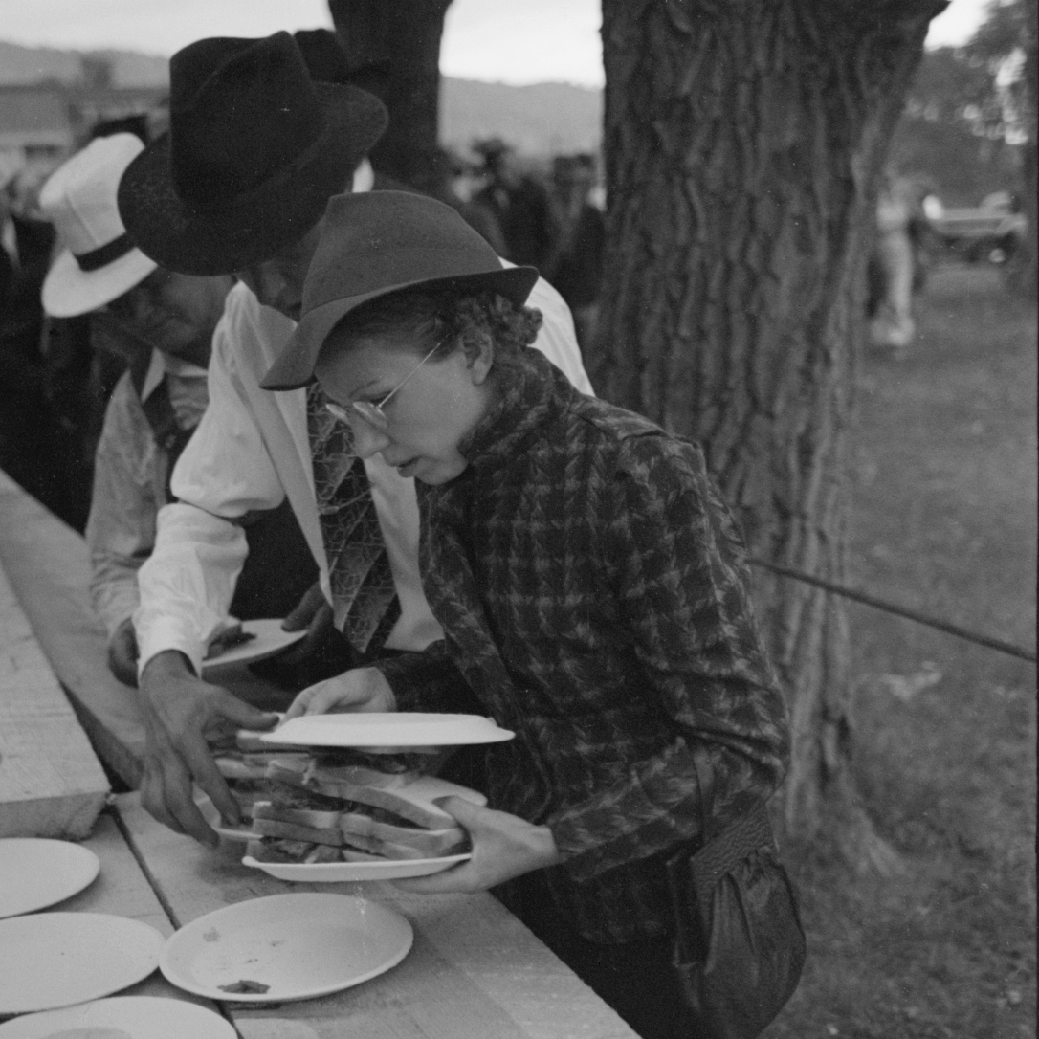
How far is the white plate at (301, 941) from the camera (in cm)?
183.7
